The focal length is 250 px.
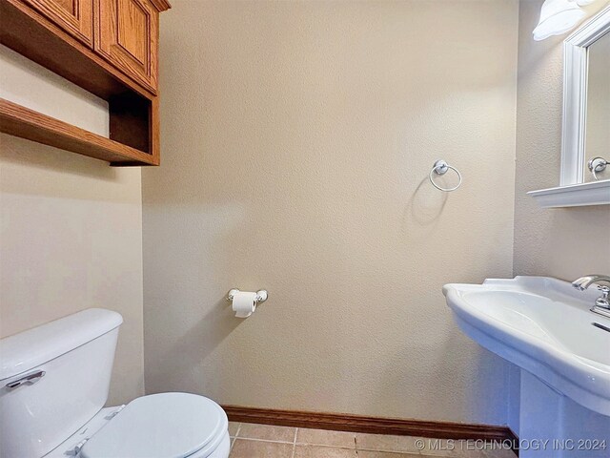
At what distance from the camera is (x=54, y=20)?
0.75m

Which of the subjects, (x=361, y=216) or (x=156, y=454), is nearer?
(x=156, y=454)

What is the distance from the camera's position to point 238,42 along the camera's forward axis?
131 cm

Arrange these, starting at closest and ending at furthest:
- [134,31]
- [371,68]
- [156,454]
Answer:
[156,454] < [134,31] < [371,68]

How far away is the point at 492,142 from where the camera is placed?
4.10 feet

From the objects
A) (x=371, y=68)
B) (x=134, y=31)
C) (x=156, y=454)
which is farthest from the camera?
(x=371, y=68)

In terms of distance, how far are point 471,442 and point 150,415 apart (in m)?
1.51

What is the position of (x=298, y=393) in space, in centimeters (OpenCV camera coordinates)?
(-3, 89, 136)

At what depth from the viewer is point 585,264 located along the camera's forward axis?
93 centimetres

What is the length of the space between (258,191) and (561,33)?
145 centimetres

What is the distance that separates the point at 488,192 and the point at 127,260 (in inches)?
74.3

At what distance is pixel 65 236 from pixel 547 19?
207cm

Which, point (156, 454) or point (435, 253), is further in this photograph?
point (435, 253)

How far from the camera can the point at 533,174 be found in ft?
3.76

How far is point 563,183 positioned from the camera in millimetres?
1001

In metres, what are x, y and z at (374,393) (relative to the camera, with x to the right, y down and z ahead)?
(0.36, 0.87, 1.32)

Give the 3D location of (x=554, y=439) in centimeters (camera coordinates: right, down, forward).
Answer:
(79, 67, 80)

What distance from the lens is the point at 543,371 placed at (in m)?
0.59

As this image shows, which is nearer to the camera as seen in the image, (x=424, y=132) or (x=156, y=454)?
(x=156, y=454)

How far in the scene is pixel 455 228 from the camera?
1269mm

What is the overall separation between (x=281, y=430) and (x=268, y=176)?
1.35 m

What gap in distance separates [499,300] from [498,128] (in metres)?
0.84

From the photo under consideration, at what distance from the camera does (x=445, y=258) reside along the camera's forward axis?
1.28 m
